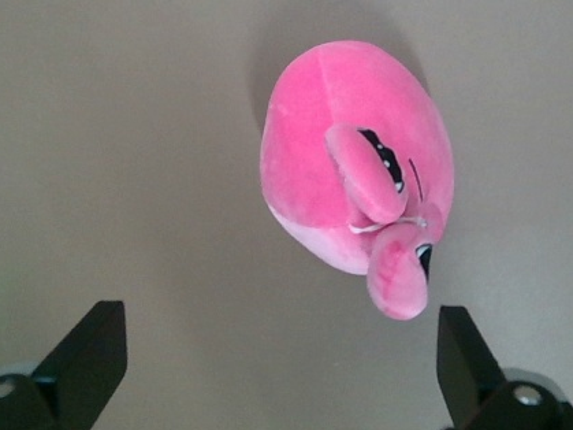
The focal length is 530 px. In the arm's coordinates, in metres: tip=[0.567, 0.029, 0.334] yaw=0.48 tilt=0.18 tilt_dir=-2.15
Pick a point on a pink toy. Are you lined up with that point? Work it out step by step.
Pink toy: at (352, 158)
Going straight down, the gripper lands at: (343, 185)
Gap right in the image: about 0.009 m
Gap up in the image: about 0.027 m
Image right, in the arm's axes = (cos(yaw), sin(yaw)) = (cos(0.48), sin(0.48)) = (0.887, 0.462)
Image up, in the arm's axes = (-sin(yaw), cos(yaw)) = (-0.462, 0.887)
Move = gap right * image right + gap up * image up = 0.009 * (0.887, 0.462) + 0.027 * (-0.462, 0.887) = (-0.004, 0.028) m
New position = tip + move = (0.567, 0.029) + (-0.004, 0.028) = (0.563, 0.057) m
Distance to move = sqrt((-0.004)^2 + 0.028^2) = 0.028 m
Lined up (within 0.02 m)? 0.028 >= 0.02, so no
